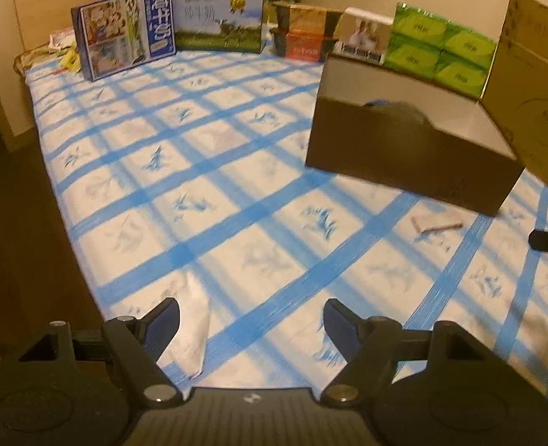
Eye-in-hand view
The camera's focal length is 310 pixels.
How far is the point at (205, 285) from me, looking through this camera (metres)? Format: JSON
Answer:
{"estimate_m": 0.314}
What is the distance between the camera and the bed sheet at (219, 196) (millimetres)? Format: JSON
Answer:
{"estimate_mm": 403}
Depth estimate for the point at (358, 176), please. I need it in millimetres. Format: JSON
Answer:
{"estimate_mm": 453}
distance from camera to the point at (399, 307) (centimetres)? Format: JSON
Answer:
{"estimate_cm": 31.6}
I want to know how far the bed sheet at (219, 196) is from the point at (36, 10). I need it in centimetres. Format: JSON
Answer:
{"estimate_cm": 141.1}
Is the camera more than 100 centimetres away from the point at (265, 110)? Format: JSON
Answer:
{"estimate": false}
